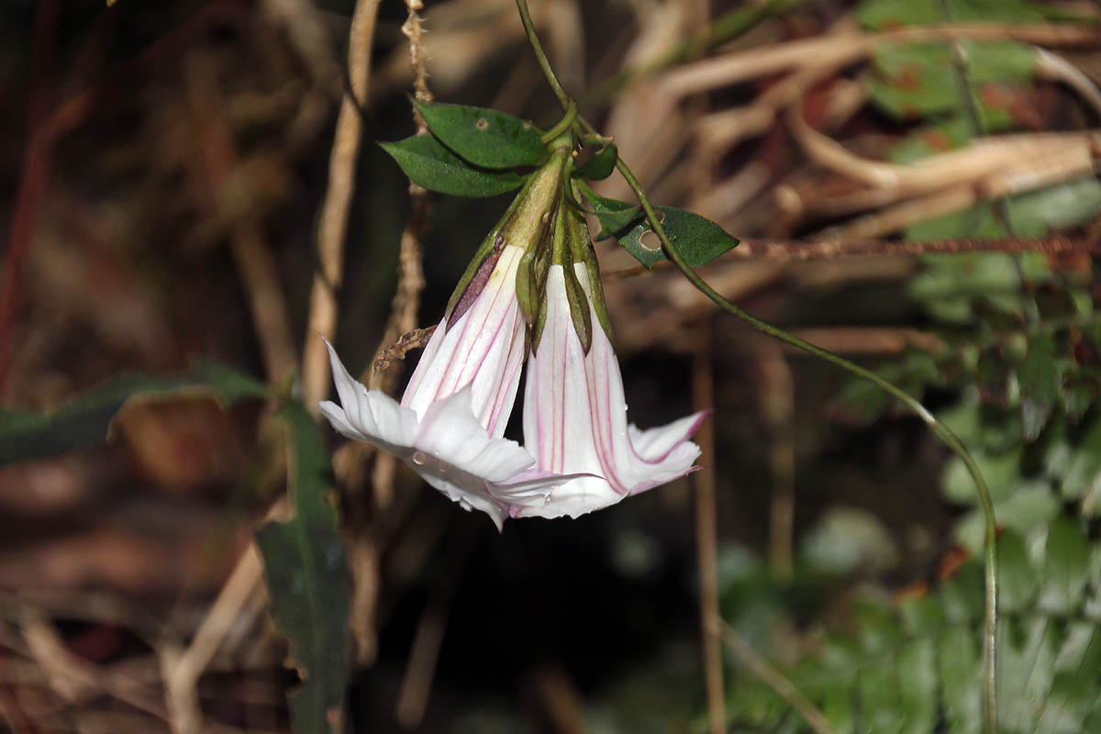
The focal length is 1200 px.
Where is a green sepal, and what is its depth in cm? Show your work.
Location: (590, 269)
Endpoints: (572, 210), (612, 346)
Apparent size = sqrt((612 - 572)**2 + (346 - 210)**2) = 142 px
True size ~ 2.0 cm
Depth = focal length * true size / apparent size = 1200 * 2.0 / 142 = 16.9 cm
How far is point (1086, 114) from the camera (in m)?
0.233
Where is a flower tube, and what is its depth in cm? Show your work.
Location: (466, 376)
Endpoints: (433, 485), (555, 152)
Apparent size = sqrt((555 - 433)**2 + (485 - 152)**2) = 355 px
True size ~ 4.8 cm
Depth = focal length * true size / apparent size = 1200 * 4.8 / 355 = 16.2 cm
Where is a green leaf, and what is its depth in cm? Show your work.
Location: (675, 226)
Endpoints: (578, 189), (731, 248)
Apparent size = sqrt((731 - 578)**2 + (248 - 189)**2) = 164 px
True size ~ 2.3 cm
Depth = focal length * true size / apparent size = 1200 * 2.3 / 164 = 16.8 cm
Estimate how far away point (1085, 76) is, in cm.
23.3
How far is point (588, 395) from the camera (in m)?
0.169
